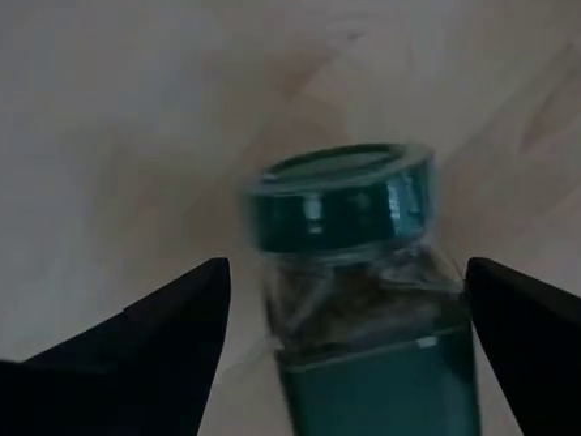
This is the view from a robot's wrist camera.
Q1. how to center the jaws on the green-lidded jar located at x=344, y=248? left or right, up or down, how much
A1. Left by 0.1in; up by 0.7in.

